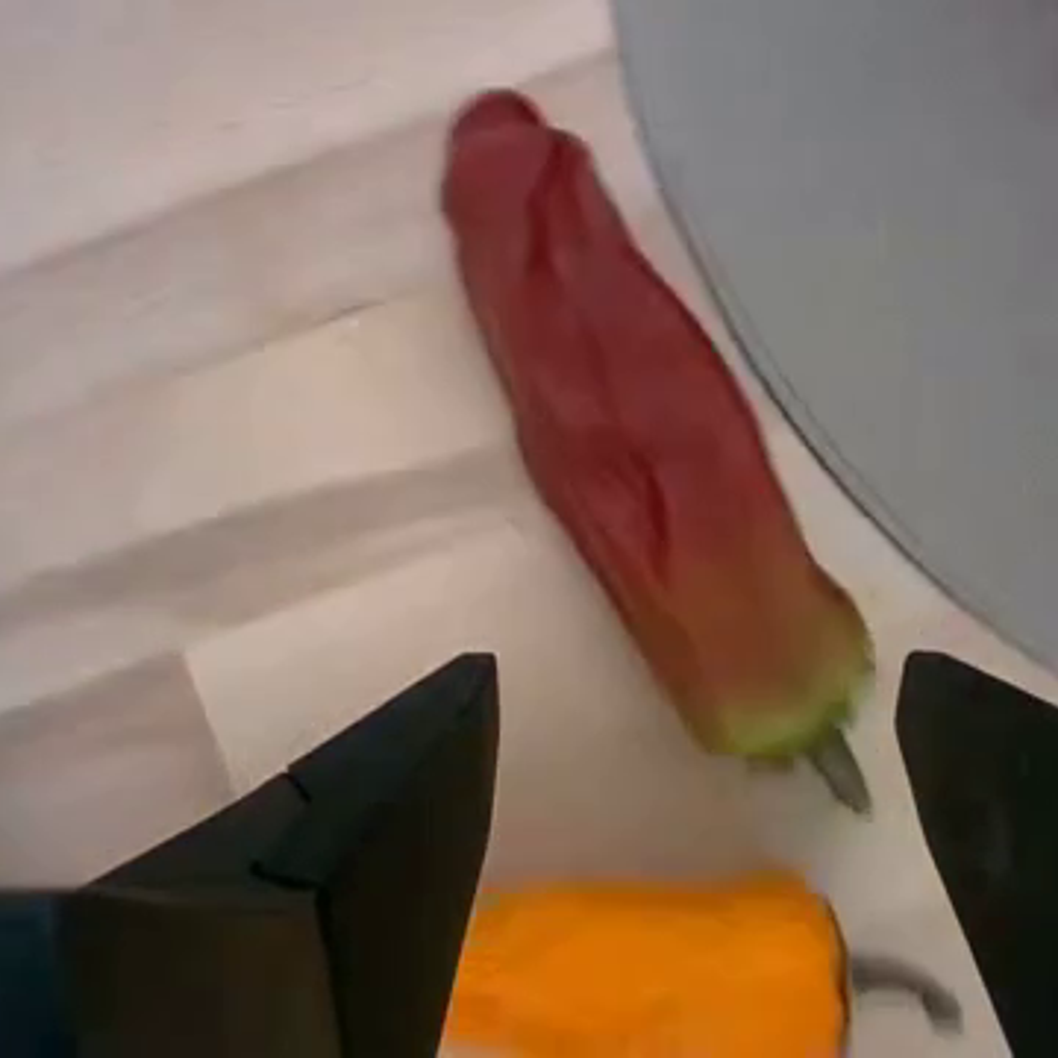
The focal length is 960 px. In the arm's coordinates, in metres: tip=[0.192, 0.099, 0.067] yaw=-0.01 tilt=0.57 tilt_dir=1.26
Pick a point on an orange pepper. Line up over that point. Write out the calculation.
Orange pepper: at (639, 971)
Going straight down, the gripper lands at: (595, 707)
Offset right in the picture ≈ 0.004 m
Offset up in the picture ≈ -0.041 m
Picture right, in the arm's axes = (cos(yaw), sin(yaw)) = (cos(-0.01), sin(-0.01)) = (1.000, -0.010)
Picture up, in the arm's axes = (-sin(yaw), cos(yaw)) = (0.010, 1.000)
Move = offset right × picture right + offset up × picture up = 0.004 × (1.000, -0.010) + (-0.041) × (0.010, 1.000) = (0.004, -0.041) m
Goal = tip + move = (0.192, 0.099) + (0.004, -0.041) = (0.196, 0.058) m
Distance to move = √(0.004² + (-0.041)²) = 0.041 m
Lined up before the move (within 0.02 m)? 0.041 ≥ 0.02, so no
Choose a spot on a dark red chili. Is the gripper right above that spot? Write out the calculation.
Dark red chili: at (639, 483)
Going straight down, the gripper lands at: (595, 707)
Offset right in the picture ≈ 0.002 m
Offset up in the picture ≈ 0.034 m
Picture right, in the arm's axes = (cos(yaw), sin(yaw)) = (cos(-0.01), sin(-0.01)) = (1.000, -0.010)
Picture up, in the arm's axes = (-sin(yaw), cos(yaw)) = (0.010, 1.000)
Move = offset right × picture right + offset up × picture up = 0.002 × (1.000, -0.010) + 0.034 × (0.010, 1.000) = (0.002, 0.034) m
Goal = tip + move = (0.192, 0.099) + (0.002, 0.034) = (0.194, 0.133) m
Distance to move = √(0.002² + 0.034²) = 0.034 m
Lined up (within 0.02 m)? 0.034 ≥ 0.02, so no
